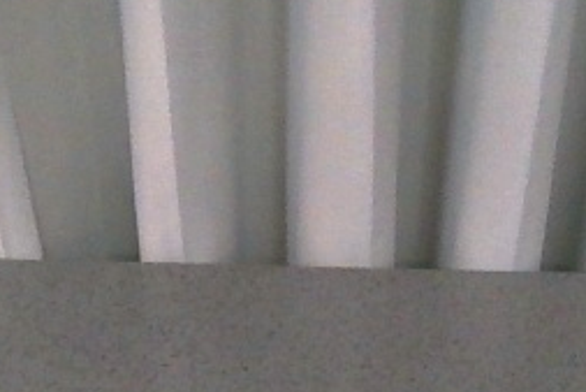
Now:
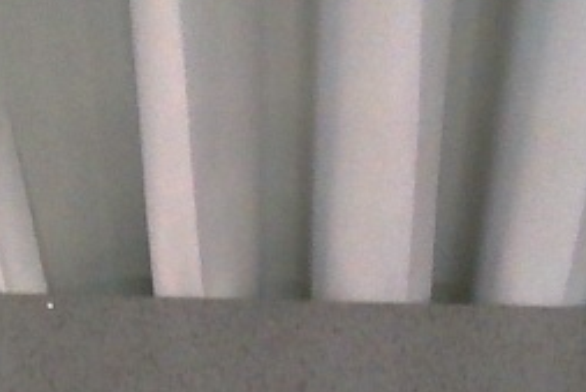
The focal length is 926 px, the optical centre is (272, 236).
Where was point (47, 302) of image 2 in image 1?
[42, 266]
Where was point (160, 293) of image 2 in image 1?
[146, 257]
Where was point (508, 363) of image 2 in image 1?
[460, 317]
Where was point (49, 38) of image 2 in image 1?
[46, 23]
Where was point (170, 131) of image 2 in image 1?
[153, 105]
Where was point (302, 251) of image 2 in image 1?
[276, 223]
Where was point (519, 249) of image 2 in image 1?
[474, 217]
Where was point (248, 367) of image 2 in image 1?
[223, 320]
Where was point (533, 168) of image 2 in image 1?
[483, 140]
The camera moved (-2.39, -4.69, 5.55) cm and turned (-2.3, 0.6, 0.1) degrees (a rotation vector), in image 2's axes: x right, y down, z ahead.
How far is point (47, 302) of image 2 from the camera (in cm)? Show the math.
Same point in image 1: (42, 266)
Lens distortion: small
Without the rotation = (42, 266) rotated by (2.3, -0.6, -0.1) degrees = (32, 229)
Disparity in y = 229 - 302 = -73 px
Pixels from centre = 229 - 236 = -7 px
Depth = (focal length × move down - pixels from centre × move ahead) / disparity = (926 × (-4.69) - (-7) × 5.55) / (-73) = (-4342.94 - (-38.85)) / (-73) = -4304.09 / (-73) = 59.0 cm
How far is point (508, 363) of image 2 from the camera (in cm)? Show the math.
Same point in image 1: (460, 317)
Lens distortion: small
Without the rotation = (460, 317) rotated by (2.3, -0.6, -0.1) degrees = (450, 279)
Disparity in y = 279 - 363 = -84 px
Pixels from centre = 279 - 236 = 43 px
Depth = (focal length × move down - pixels from centre × move ahead) / disparity = (926 × (-4.69) - 43 × 5.55) / (-84) = (-4342.94 - 238.65) / (-84) = -4581.59 / (-84) = 54.5 cm
